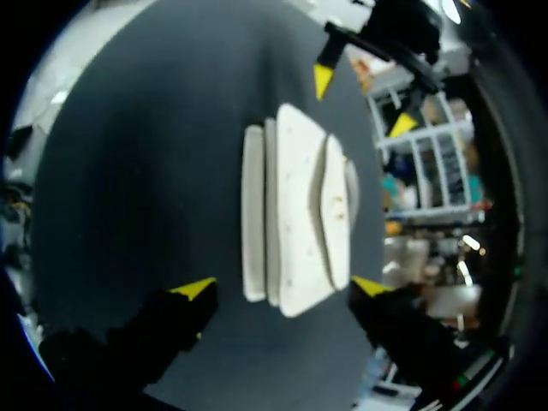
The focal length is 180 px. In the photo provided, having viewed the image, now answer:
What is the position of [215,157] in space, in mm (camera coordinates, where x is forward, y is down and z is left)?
(171, -57, 68)

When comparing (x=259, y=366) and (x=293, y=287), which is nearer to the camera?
(x=293, y=287)

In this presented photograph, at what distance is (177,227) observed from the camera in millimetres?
142

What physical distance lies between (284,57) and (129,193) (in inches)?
13.70

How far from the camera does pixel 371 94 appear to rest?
2.630 metres

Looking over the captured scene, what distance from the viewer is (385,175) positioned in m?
2.245

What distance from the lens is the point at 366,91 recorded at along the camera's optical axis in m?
2.503

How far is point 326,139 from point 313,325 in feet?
0.894

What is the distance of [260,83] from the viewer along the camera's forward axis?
0.216 meters

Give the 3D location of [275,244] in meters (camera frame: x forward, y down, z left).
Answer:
(0.150, 0.026, 0.006)

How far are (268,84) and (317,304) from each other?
34.6 cm

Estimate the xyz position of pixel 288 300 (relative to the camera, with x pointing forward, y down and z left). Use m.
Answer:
(0.143, 0.074, -0.006)

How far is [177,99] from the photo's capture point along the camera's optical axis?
0.464 feet

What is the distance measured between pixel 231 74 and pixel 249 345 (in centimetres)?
34.2

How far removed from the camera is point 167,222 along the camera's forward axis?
0.136 m

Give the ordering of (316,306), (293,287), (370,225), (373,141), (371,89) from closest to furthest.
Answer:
(293,287), (316,306), (370,225), (373,141), (371,89)

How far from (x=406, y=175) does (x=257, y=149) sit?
2930mm

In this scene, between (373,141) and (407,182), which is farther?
(407,182)

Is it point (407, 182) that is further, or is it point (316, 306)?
point (407, 182)

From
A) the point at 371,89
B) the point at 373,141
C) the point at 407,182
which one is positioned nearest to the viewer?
the point at 373,141

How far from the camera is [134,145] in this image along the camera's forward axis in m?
0.115

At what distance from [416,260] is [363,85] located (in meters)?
3.529

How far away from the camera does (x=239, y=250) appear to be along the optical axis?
7.09 inches
